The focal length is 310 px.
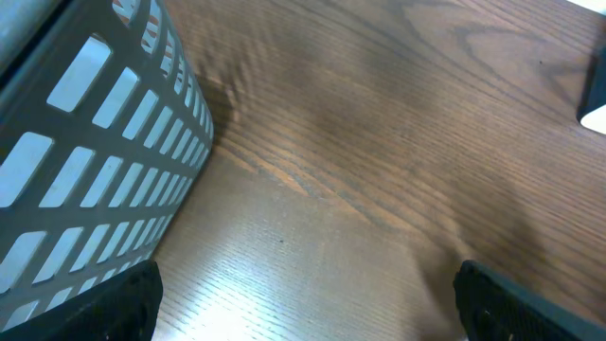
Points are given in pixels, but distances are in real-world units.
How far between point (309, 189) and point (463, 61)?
239 mm

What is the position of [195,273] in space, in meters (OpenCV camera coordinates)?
(-0.114, 0.107, 0.319)

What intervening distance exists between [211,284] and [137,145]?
0.208m

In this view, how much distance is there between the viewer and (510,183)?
1.121ft

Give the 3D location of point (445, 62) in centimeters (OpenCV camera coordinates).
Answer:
(16.5, -12.7, 36.0)

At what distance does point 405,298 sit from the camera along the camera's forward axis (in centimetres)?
32.1

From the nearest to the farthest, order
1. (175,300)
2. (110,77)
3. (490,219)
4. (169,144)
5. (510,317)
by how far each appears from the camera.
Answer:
(510,317) < (110,77) < (169,144) < (175,300) < (490,219)

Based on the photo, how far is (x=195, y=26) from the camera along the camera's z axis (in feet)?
1.175

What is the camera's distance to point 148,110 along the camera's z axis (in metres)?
0.150

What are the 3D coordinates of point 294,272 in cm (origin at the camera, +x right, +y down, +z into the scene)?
(-1.1, 10.6, 32.2)

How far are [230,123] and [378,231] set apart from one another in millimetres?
200

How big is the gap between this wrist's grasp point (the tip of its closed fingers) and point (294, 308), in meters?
0.247

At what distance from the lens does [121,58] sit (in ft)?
0.378

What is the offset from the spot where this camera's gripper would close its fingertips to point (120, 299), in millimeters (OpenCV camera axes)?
(-46, 0, -17)

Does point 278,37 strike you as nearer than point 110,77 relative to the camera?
No

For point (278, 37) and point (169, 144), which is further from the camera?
point (278, 37)

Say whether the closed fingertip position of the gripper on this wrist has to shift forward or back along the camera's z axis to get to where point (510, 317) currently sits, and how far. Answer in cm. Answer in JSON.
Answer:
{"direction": "back", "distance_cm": 2.8}

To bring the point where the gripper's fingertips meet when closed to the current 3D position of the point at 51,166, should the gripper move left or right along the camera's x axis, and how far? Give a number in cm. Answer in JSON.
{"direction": "left", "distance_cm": 8.8}

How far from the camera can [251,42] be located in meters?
0.357

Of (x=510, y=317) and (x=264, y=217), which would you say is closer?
(x=510, y=317)

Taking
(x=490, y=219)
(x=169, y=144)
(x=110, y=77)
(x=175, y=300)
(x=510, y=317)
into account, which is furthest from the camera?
(x=490, y=219)

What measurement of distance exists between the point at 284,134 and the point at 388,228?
0.153 metres

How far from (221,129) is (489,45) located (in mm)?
331

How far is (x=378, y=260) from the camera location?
32.6cm

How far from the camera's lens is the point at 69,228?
13.4cm

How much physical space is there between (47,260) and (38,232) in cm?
2.1

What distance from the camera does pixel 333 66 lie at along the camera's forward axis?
35.5 cm
